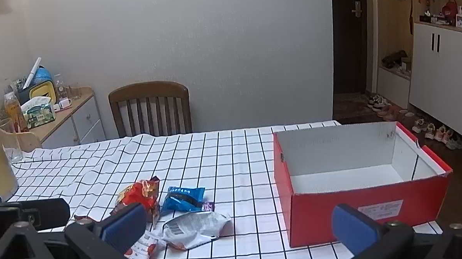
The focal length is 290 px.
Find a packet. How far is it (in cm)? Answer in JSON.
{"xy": [191, 229], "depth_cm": 44.7}
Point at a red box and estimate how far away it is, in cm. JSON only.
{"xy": [374, 168], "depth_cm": 57.6}
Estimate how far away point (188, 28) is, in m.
1.274
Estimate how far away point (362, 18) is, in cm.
277.3
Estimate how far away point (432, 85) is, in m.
2.000
